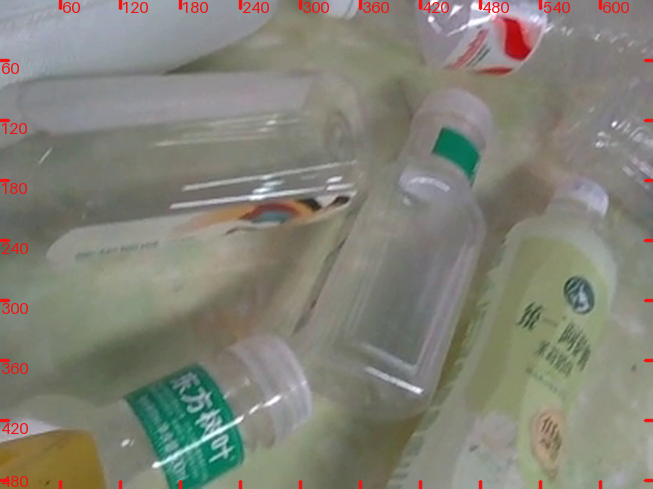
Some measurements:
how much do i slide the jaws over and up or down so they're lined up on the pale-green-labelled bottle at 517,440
34 millimetres to the right and 132 millimetres down
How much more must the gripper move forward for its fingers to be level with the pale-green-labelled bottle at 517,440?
approximately 117 millimetres
